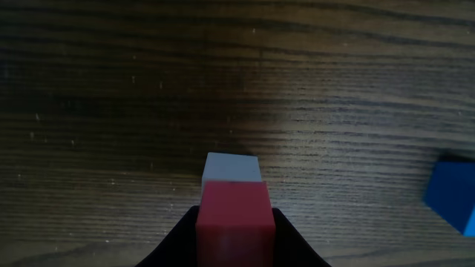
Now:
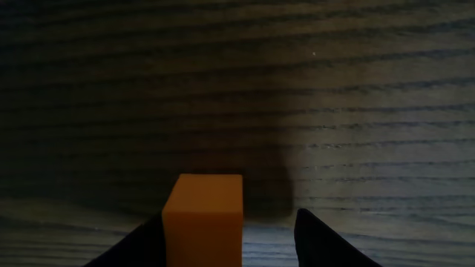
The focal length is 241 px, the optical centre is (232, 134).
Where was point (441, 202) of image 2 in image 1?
out of view
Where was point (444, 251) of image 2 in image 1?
out of view
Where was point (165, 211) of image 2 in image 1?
on the gripper
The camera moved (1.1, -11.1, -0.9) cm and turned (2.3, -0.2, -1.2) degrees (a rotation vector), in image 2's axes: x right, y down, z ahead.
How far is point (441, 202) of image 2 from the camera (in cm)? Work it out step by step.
Same point in image 1: out of view, so can't triangulate
Estimated depth ≈ 10.4 cm
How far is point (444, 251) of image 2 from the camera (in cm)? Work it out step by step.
Same point in image 1: out of view, so can't triangulate
Estimated depth ≈ 11.2 cm
